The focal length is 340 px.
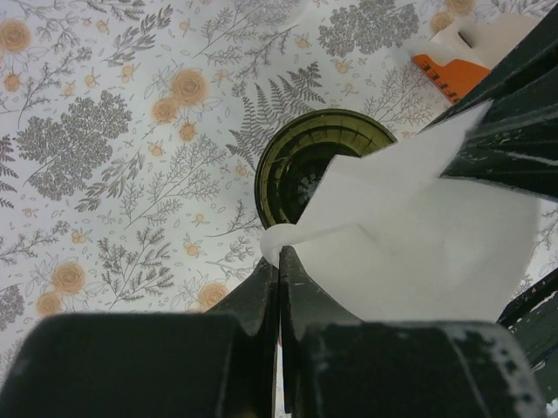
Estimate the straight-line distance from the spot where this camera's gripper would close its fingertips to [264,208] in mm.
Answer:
79

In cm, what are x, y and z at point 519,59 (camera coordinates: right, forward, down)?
(7.6, 11.0, -4.9)

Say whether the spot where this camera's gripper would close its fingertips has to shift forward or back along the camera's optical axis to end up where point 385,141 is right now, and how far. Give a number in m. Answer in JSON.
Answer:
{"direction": "forward", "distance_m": 0.081}

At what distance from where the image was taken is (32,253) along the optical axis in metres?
0.418

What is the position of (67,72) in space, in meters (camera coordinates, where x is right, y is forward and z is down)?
(-0.267, 0.416, -0.169)

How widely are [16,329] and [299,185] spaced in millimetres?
405

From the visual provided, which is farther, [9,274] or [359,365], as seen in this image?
[9,274]

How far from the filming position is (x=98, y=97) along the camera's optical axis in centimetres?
41.9

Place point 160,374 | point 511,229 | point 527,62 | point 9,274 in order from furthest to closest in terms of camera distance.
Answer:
point 9,274
point 511,229
point 527,62
point 160,374

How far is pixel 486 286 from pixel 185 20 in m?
0.440

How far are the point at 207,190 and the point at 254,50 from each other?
18.5cm

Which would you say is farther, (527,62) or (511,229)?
(511,229)

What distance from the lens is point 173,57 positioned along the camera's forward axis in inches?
16.62

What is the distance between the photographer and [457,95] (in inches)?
16.28

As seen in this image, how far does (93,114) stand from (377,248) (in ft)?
1.335

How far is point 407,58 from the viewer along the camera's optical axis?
1.430ft

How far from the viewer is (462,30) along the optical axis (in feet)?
1.365

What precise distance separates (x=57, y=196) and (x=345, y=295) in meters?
0.416

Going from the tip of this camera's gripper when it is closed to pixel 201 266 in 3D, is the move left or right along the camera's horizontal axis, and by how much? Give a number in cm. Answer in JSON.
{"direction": "left", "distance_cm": 10.1}

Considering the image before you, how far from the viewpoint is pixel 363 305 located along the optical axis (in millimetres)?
141

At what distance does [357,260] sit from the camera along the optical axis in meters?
0.150

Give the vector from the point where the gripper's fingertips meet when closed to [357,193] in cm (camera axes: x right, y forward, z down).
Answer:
(3.6, 0.9, -2.7)

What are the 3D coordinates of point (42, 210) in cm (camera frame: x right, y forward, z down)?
(-29.9, 41.8, 0.0)

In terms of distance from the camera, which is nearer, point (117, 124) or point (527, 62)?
point (527, 62)

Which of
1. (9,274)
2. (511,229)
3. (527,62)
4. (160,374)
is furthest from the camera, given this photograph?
(9,274)

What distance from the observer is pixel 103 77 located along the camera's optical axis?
0.418 m
